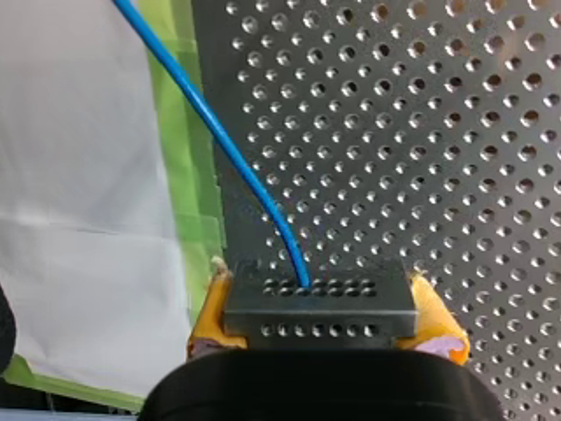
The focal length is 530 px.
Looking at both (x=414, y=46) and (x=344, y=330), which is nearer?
(x=344, y=330)

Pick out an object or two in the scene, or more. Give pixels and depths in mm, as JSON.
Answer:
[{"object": "connector", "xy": [319, 304], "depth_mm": 112}]

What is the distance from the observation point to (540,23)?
262 mm

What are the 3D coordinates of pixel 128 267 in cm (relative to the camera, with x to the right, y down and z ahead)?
(-13.1, 5.0, 46.6)

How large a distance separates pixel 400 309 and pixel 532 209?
0.754 ft

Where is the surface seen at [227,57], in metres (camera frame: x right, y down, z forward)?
(-0.033, -0.096, 0.338)

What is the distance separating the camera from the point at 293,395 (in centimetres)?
7.6

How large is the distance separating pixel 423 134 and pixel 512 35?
0.069 meters

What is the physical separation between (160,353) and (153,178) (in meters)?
0.184

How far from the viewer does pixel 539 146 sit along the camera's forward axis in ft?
0.941

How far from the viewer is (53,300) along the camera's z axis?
54.1 cm

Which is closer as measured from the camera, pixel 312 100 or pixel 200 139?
pixel 312 100

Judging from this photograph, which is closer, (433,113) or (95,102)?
(433,113)

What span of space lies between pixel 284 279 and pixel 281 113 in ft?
0.756

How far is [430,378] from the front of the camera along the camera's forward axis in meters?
0.078

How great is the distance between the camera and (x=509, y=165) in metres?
0.301

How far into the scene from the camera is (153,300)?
1.542 feet

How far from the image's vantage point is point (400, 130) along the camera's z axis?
0.314 m
